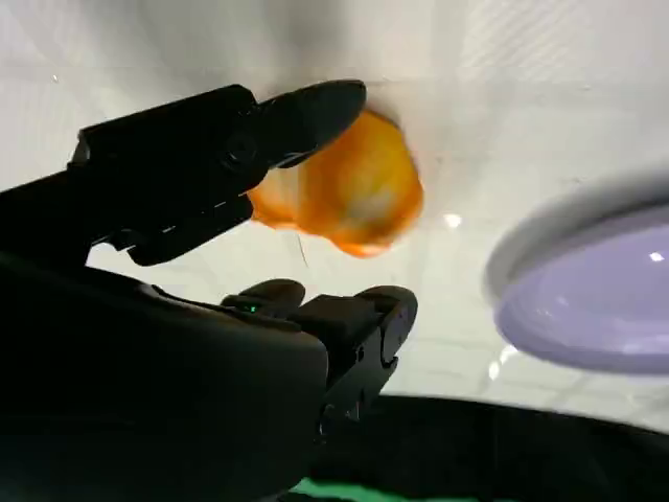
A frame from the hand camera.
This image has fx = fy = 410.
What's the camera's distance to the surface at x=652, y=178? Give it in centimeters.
About 18 centimeters from the camera.
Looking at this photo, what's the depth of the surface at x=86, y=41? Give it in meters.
The surface at x=86, y=41 sits about 0.18 meters away.
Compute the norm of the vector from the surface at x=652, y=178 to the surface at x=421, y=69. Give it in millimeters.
About 116 millimeters.
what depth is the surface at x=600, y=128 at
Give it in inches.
The camera is 7 inches from the surface at x=600, y=128.
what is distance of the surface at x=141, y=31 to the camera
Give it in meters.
I'd say 0.17 meters.
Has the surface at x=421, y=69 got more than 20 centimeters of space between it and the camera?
no
